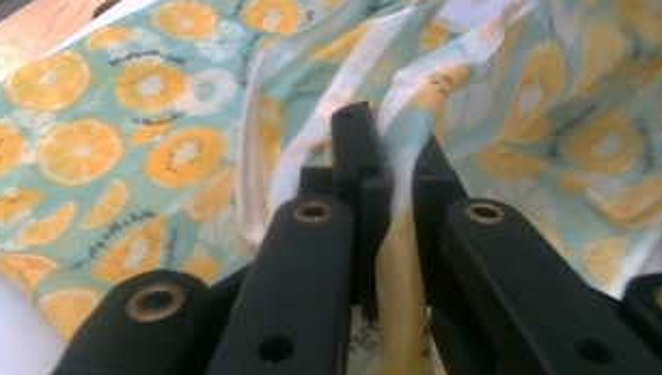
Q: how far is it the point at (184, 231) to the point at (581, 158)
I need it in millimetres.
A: 231
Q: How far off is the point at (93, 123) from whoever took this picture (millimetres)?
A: 303
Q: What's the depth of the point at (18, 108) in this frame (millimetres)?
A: 295
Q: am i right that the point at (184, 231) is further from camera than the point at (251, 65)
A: Nope.
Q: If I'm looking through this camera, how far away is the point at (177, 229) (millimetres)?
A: 261
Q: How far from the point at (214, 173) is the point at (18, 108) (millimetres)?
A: 132
